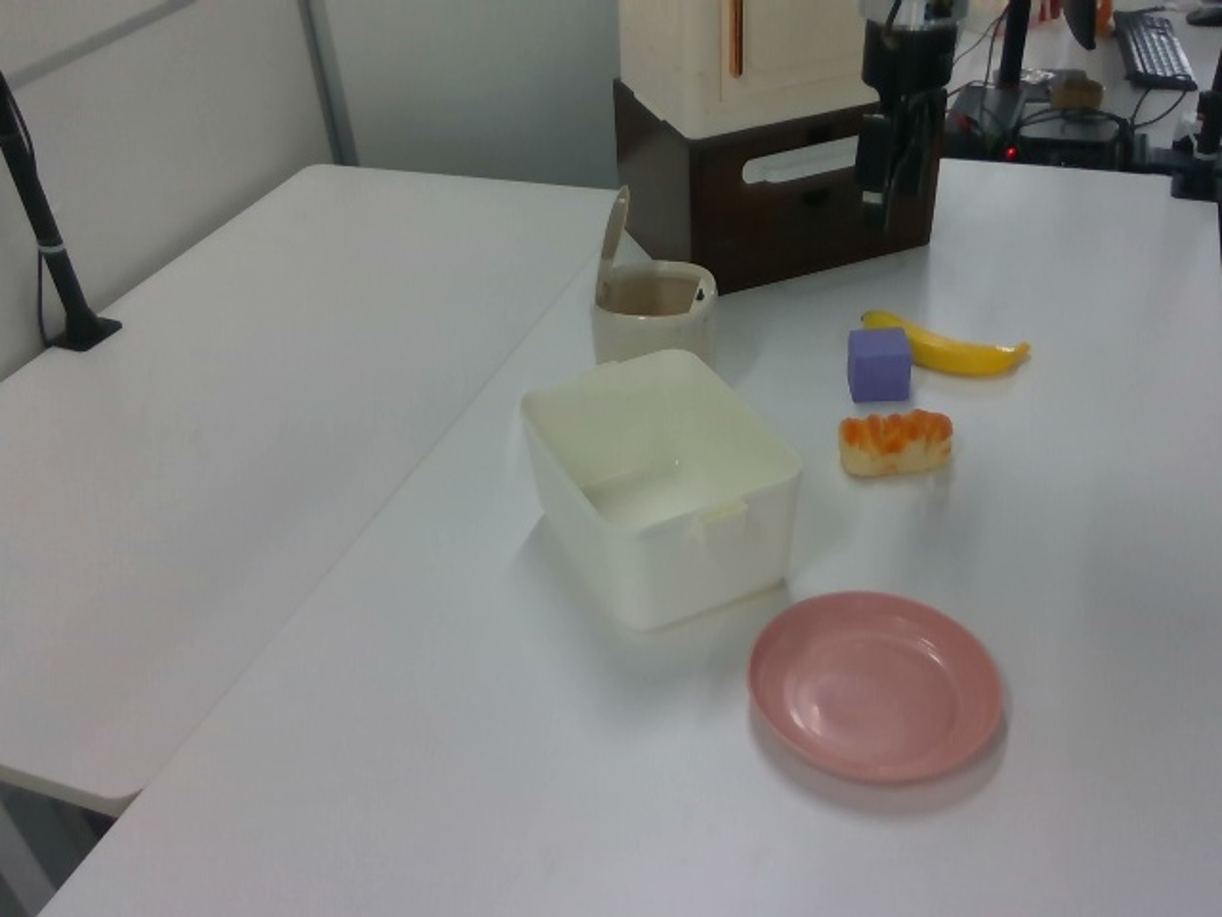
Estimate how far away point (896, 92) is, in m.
0.97
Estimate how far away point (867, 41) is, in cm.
96.8
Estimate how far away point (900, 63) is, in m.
0.95
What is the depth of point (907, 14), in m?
0.93
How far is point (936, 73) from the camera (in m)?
0.96
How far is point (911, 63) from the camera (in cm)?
95.1
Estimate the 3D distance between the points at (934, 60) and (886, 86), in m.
0.04
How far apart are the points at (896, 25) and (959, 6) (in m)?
0.05
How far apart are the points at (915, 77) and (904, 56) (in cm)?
2.0
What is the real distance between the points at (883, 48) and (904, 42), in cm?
1.8
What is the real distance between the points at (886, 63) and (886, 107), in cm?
3.6
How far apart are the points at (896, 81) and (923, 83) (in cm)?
2.2
